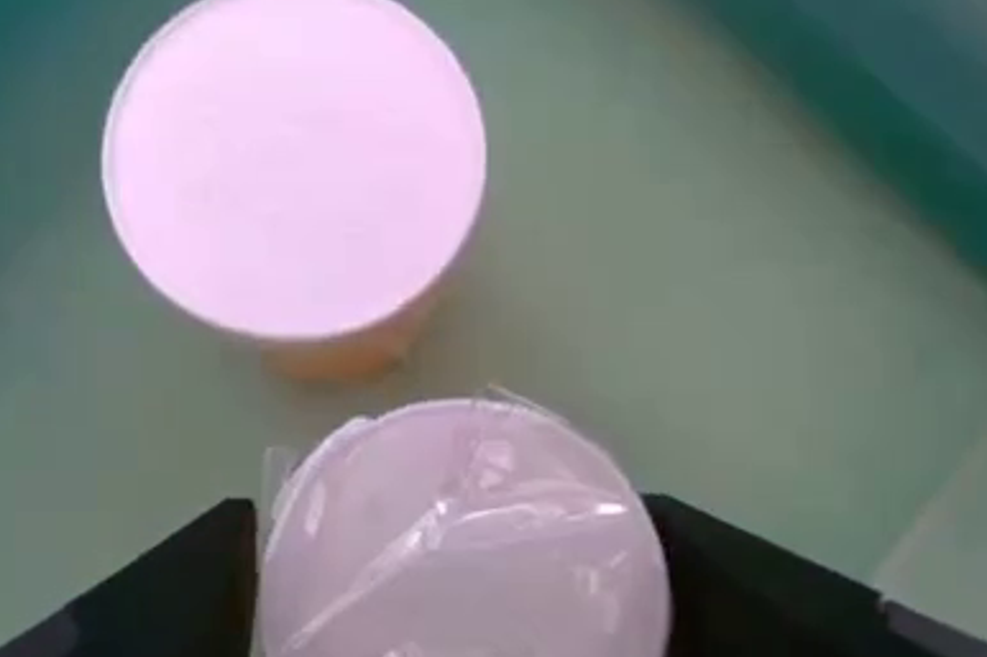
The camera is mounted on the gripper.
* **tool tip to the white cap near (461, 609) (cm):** 2.4
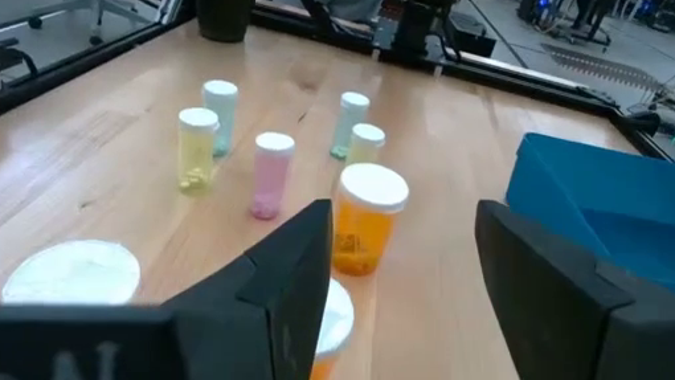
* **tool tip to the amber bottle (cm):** 16.2
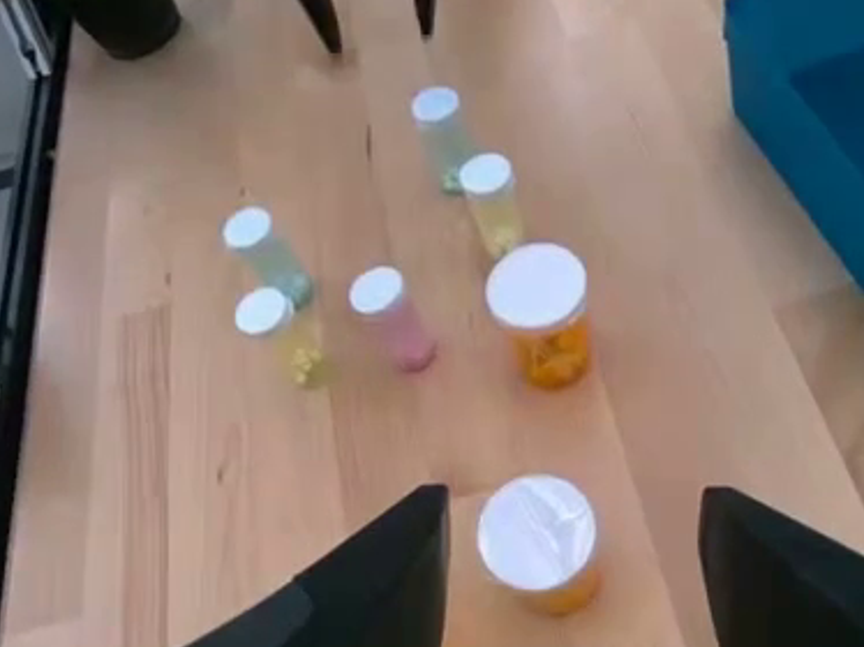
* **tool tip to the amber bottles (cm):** 17.7
